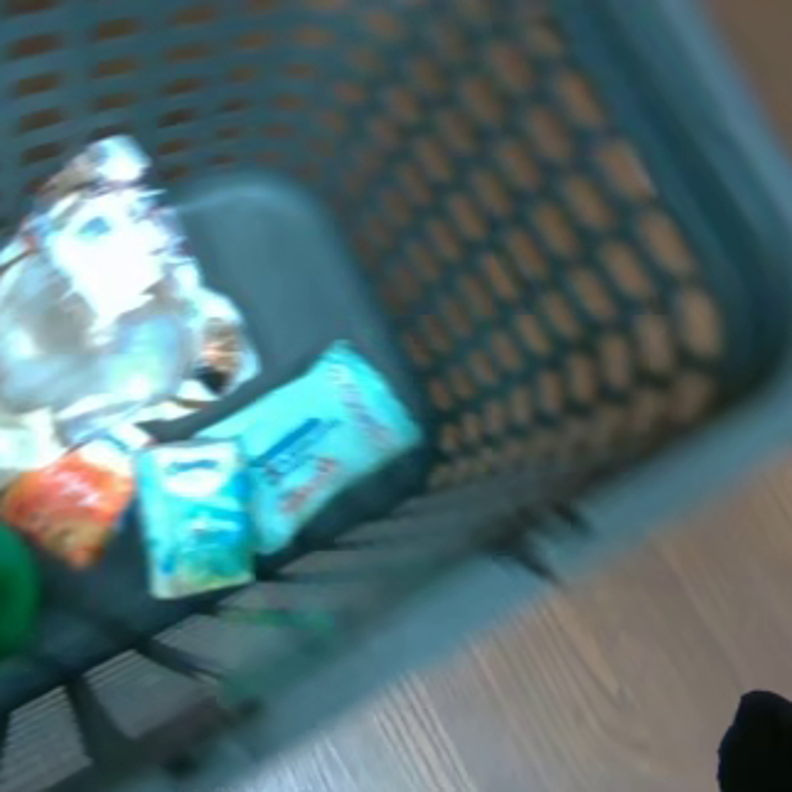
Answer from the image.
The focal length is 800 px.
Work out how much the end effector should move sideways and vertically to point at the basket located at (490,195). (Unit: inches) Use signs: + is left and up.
-2.8, 0.5
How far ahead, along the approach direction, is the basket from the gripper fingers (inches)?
12.6
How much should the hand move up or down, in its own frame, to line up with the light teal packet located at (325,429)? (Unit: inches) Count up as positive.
-4.7
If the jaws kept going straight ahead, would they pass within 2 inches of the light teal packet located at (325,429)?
No.
